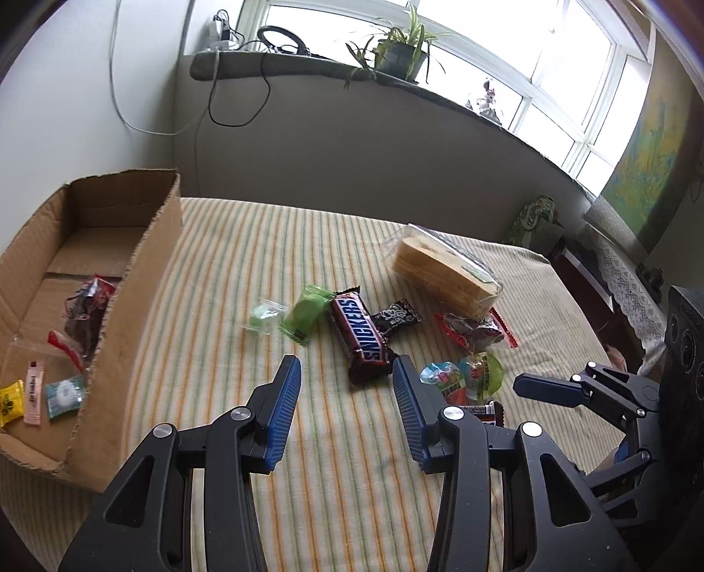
Relative to the camera, the cardboard box at (x=143, y=282) sits at a depth of 146 millimeters.
Pixel (x=316, y=174) is farther from the camera than pixel (x=343, y=293) by 436 millimeters.
Of pixel (x=498, y=176) and pixel (x=319, y=73), the more distant from the viewpoint is pixel (x=498, y=176).
Depth comparison of pixel (x=456, y=169) and pixel (x=438, y=122): the farther is pixel (x=456, y=169).
The cardboard box at (x=143, y=282) lies at a distance from pixel (x=330, y=469) of about 171 millimeters.
